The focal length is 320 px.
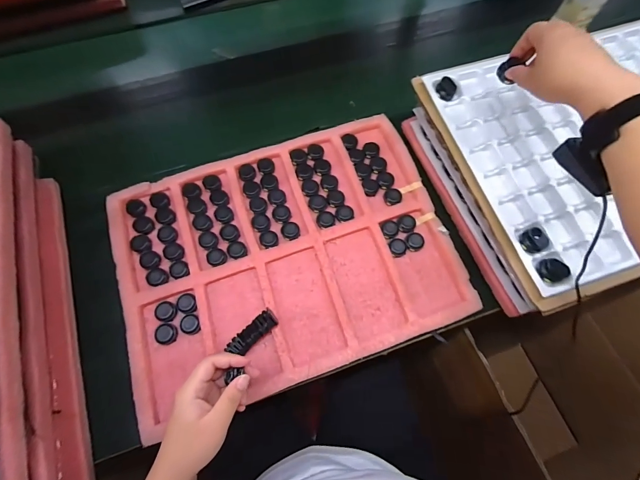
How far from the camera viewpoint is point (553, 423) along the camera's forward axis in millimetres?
985

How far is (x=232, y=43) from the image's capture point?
4.267 feet

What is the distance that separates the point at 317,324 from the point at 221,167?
1.005ft

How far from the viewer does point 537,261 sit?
407mm

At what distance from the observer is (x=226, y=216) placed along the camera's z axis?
0.526 m

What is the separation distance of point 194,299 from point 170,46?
3.766 feet

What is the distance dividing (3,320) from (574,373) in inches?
49.27

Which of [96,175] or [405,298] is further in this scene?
[96,175]

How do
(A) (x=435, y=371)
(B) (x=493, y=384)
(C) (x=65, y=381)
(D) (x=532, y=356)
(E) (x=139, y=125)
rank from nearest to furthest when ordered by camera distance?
(C) (x=65, y=381), (B) (x=493, y=384), (A) (x=435, y=371), (D) (x=532, y=356), (E) (x=139, y=125)

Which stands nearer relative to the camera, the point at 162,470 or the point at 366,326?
the point at 162,470

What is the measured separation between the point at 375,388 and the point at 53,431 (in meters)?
0.449

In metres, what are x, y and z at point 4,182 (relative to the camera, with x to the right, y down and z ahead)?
(-0.407, -0.073, 0.413)

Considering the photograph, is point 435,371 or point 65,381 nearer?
point 65,381

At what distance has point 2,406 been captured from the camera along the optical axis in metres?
0.326

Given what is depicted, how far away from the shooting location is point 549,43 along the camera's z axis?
1.124 ft

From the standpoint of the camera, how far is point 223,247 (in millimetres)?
509

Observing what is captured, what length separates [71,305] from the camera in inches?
19.00

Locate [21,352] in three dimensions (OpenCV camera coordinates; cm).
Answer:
(-33.5, 12.7, 36.1)

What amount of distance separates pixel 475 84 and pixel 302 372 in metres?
0.501

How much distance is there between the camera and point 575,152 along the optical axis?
34.6 centimetres

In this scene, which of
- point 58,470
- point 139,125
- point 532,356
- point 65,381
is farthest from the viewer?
point 139,125

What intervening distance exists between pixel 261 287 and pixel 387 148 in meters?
0.327

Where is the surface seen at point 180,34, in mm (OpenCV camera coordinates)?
(-525, -769, 1206)
